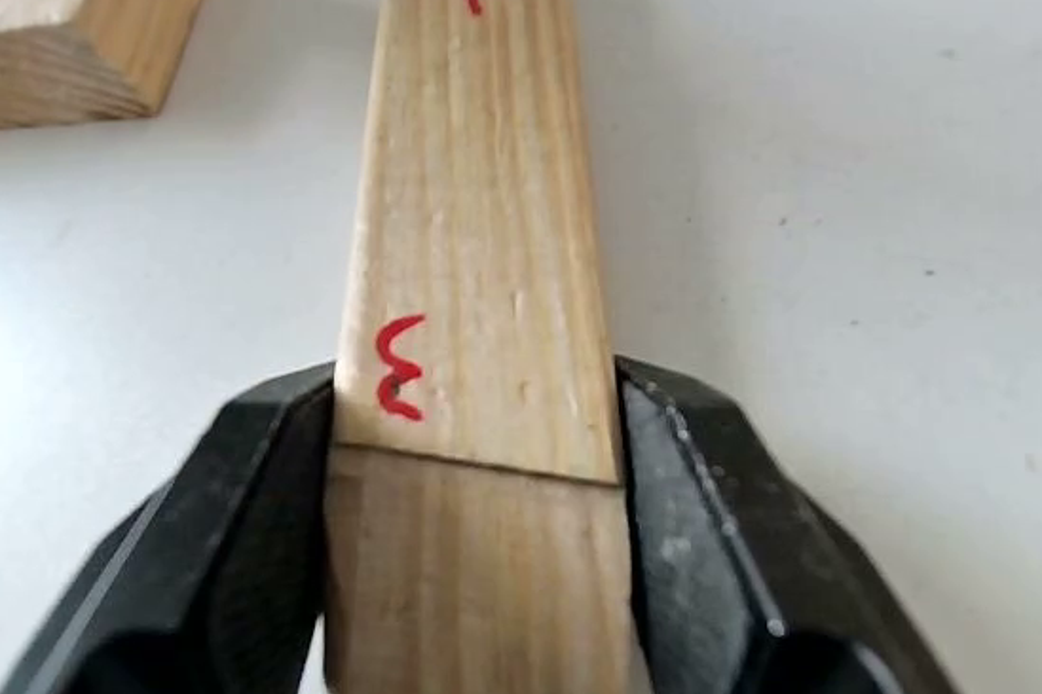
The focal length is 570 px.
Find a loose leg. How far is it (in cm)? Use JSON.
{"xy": [481, 224], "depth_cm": 9.3}
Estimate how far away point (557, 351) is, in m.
0.084
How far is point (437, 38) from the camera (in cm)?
11.1
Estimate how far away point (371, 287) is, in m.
0.089
